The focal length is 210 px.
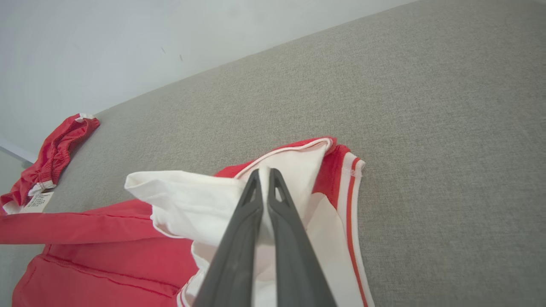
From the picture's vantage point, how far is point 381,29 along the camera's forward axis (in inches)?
9.63

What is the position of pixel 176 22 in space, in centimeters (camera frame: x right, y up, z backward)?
(-21.4, 32.7, -45.9)

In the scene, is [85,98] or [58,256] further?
[85,98]

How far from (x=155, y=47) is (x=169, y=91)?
231mm

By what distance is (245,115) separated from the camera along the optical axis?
9.55 inches

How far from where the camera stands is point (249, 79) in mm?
286

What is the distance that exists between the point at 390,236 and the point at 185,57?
58.8 cm

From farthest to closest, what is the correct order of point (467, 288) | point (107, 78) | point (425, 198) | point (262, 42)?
point (107, 78) > point (262, 42) > point (425, 198) > point (467, 288)

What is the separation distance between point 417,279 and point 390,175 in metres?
0.067

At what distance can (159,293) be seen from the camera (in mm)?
168

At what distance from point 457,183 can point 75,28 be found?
781 mm

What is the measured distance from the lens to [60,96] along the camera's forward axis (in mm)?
659

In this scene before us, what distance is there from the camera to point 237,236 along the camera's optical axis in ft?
0.227

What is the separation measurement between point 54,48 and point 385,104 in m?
0.812

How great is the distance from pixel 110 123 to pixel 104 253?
313 mm

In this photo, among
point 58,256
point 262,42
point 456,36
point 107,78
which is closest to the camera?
point 456,36

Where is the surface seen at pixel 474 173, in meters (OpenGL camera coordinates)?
(0.128, -0.003, -0.127)

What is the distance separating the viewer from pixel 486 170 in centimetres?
12.6

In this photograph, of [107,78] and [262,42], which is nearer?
[262,42]

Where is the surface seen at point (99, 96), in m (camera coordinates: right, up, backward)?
(-0.551, 0.231, -0.648)

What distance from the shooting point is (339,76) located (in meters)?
0.220

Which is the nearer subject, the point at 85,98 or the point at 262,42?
the point at 262,42

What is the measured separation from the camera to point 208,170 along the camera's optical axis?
0.218 metres
